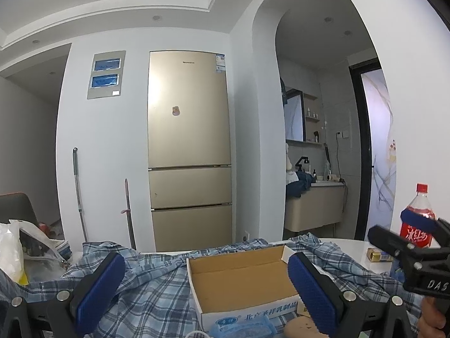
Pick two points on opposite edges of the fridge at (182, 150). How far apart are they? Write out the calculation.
Physical size ≈ 51.3 cm
Opposite edges: (148, 151), (230, 150)
Apparent size = √((230 − 148)² + (151 − 150)²) = 82 px
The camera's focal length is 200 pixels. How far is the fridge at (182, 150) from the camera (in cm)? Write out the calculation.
Distance from the camera = focal length × physical size / apparent size = 200 × 51.3 / 82 = 125.1 cm
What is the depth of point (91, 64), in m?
1.307
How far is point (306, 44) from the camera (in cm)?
141.8
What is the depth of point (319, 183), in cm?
153.0
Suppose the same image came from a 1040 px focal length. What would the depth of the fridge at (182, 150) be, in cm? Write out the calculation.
Distance from the camera = focal length × physical size / apparent size = 1040 × 51.3 / 82 = 650.6 cm
